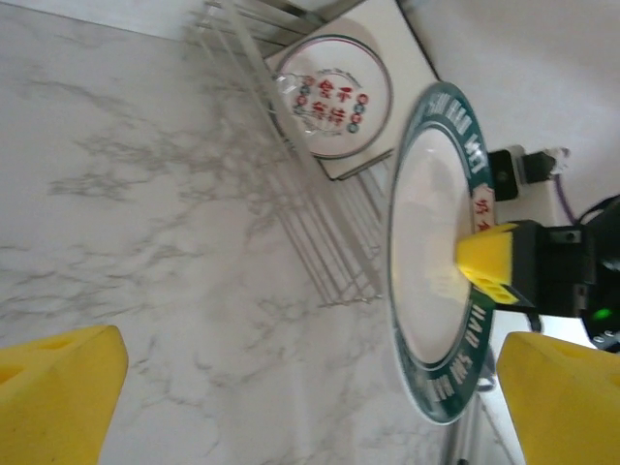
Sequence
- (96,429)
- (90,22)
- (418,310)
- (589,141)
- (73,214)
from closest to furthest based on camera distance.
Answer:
(96,429) < (418,310) < (73,214) < (90,22) < (589,141)

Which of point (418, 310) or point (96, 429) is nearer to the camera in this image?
point (96, 429)

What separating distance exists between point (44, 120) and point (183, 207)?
0.441 feet

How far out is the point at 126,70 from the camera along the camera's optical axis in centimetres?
39.2

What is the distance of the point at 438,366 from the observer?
21.0 centimetres

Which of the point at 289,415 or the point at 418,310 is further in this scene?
the point at 289,415

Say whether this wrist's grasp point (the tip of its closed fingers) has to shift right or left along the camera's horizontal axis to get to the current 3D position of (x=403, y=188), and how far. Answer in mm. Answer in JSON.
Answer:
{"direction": "right", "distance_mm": 49}

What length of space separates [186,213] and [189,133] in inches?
4.18

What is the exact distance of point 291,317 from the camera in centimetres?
44.3

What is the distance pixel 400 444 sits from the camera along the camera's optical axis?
51.5 centimetres

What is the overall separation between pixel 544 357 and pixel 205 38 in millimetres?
532

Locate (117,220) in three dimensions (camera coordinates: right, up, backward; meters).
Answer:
(-0.161, 0.009, -0.318)

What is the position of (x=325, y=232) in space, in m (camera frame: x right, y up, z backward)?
(0.026, -0.003, -0.579)

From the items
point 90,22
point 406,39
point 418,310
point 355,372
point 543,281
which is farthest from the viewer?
point 406,39

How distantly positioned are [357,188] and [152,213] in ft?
1.524

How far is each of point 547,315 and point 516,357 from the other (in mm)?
214

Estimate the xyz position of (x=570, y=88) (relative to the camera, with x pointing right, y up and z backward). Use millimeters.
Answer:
(425, 231, -610)

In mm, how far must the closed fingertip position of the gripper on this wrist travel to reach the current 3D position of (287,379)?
329

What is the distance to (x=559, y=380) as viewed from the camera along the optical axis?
73 mm

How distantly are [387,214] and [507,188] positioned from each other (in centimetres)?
18.9

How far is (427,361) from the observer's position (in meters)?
0.201

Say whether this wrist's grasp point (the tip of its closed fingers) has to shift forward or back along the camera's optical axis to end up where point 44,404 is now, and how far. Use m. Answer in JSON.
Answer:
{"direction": "back", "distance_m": 0.026}

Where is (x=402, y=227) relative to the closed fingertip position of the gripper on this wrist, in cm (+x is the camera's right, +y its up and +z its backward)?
(4.9, 3.2, -10.6)

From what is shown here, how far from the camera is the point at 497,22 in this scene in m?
0.632

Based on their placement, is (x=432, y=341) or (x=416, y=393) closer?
(x=416, y=393)

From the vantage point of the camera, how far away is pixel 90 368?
82mm

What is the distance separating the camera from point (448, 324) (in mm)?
234
